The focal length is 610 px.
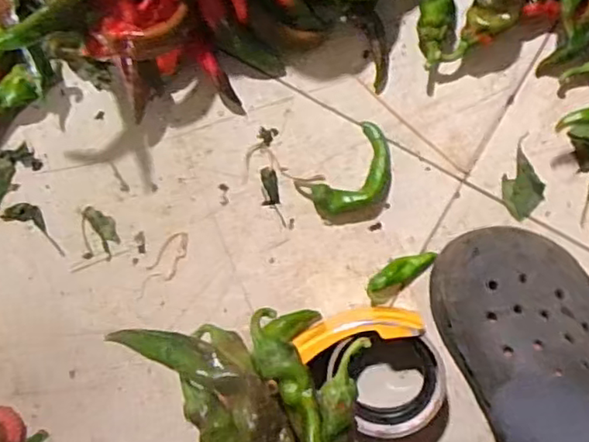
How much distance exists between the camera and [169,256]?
49.8cm

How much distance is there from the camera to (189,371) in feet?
1.067

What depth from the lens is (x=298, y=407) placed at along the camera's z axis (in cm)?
34.4

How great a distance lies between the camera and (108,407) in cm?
51.6

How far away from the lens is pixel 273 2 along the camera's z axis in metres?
0.453

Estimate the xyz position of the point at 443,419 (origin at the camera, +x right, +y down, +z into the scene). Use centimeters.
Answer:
(11.9, 15.9, 49.6)

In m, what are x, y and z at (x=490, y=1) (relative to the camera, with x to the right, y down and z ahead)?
(0.138, -0.155, 0.440)

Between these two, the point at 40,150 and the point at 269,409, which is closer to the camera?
the point at 269,409

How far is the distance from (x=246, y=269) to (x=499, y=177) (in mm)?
211

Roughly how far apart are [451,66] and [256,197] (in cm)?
18.2

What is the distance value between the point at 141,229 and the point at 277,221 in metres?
0.114

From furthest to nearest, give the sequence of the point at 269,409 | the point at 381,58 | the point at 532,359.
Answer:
1. the point at 381,58
2. the point at 532,359
3. the point at 269,409

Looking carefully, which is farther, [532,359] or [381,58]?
[381,58]

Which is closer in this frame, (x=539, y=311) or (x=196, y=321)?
(x=539, y=311)

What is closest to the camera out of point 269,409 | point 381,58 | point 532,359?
point 269,409

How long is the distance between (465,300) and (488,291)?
0.017m

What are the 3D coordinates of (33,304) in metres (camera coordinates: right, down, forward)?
(-0.220, 0.070, 0.509)

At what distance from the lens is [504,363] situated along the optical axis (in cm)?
43.0

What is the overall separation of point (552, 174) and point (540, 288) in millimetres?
94

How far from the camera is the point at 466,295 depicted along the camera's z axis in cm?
44.3

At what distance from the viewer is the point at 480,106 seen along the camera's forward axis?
48.2cm

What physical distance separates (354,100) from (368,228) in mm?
101

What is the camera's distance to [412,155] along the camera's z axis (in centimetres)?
48.4
